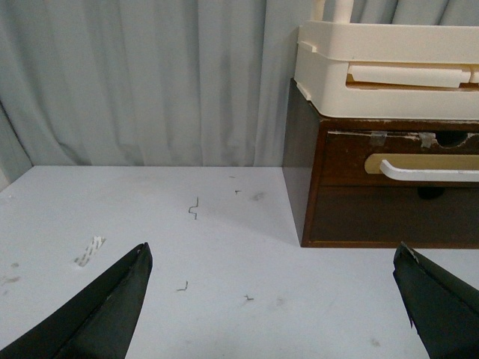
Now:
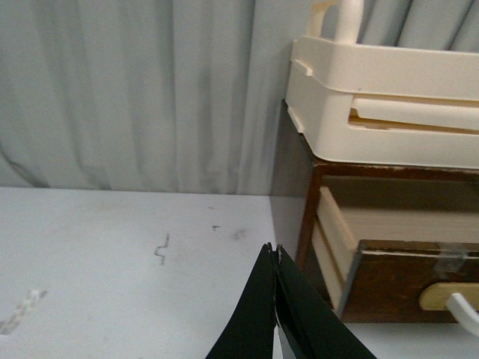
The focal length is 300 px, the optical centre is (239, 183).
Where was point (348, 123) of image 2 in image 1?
[346, 86]
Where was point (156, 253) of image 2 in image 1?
[189, 211]
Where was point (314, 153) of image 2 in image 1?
[320, 112]
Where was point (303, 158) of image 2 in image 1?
[310, 120]
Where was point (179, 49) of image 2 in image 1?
[204, 38]
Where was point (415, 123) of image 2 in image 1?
[399, 84]
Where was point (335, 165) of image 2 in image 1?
[337, 120]
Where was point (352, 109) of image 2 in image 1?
[348, 74]
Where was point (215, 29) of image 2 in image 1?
[233, 19]
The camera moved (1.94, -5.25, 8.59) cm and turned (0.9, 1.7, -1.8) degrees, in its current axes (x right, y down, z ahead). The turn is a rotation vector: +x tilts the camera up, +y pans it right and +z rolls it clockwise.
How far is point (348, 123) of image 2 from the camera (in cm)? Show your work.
In image 1: (346, 86)
Lens distortion: small
With the camera's turn undone = (346, 86) rotated by (-0.9, -1.7, 1.8) degrees = (338, 95)
Shift in y = 95 - 123 = -28 px
Pixels from centre = 95 - 183 = -88 px
Depth = (focal length * move down - pixels from centre * move ahead) / shift = (300 * (-5.25) - (-88) * 8.59) / (-28) = (-1575 - (-755.92)) / (-28) = -819.08 / (-28) = 29.3 cm
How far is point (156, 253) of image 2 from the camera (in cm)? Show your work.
In image 1: (189, 211)
Lens distortion: small
With the camera's turn undone = (189, 211) rotated by (-0.9, -1.7, 1.8) degrees = (179, 214)
Shift in y = 214 - 253 = -39 px
Pixels from centre = 214 - 183 = 31 px
Depth = (focal length * move down - pixels from centre * move ahead) / shift = (300 * (-5.25) - 31 * 8.59) / (-39) = (-1575 - 266.29) / (-39) = -1841.29 / (-39) = 47.2 cm
